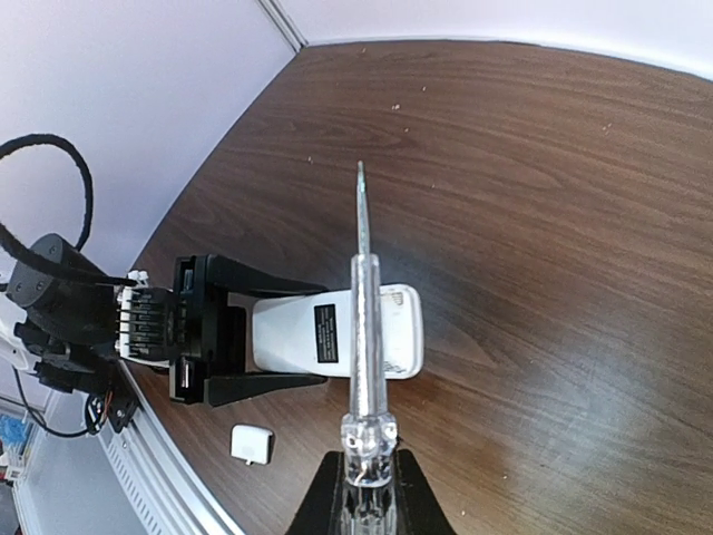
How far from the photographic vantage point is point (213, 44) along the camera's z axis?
2.087 ft

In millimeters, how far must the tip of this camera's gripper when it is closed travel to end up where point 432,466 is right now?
213

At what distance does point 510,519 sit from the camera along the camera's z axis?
223mm

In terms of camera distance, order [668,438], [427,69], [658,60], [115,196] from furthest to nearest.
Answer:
[115,196] > [427,69] > [658,60] > [668,438]

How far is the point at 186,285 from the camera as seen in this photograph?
0.782 ft

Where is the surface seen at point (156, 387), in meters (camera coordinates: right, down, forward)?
(-0.280, 0.166, 0.446)

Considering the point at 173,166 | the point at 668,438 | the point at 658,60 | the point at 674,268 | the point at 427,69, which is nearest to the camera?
the point at 668,438

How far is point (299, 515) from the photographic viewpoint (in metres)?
0.062

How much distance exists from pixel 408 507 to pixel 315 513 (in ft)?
0.059

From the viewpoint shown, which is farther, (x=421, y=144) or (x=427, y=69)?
(x=427, y=69)

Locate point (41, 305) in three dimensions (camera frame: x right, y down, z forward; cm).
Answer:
(-20.6, 2.6, 18.2)

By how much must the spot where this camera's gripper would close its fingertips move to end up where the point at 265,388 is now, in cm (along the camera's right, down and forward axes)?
(-6.3, 2.4, 13.5)

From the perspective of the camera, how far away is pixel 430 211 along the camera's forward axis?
38.4 cm

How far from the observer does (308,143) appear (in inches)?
20.99

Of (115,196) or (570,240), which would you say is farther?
(115,196)

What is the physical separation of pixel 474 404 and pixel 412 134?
0.322 metres

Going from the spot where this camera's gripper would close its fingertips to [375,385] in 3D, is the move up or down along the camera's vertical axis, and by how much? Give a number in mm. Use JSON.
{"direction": "up", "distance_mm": 25}

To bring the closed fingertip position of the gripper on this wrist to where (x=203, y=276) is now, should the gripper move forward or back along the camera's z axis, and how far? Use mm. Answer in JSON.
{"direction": "forward", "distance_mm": 140}

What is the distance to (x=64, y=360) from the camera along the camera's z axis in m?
0.250

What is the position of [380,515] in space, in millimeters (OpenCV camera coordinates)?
(4, 49, 63)

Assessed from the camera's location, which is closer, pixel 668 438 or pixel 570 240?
pixel 668 438

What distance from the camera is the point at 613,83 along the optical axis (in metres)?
0.353

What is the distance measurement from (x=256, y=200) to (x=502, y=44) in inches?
16.96

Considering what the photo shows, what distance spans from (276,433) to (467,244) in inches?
10.24

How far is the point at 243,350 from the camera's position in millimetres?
280

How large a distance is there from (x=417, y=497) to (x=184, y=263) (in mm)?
224

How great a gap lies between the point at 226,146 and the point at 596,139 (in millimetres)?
598
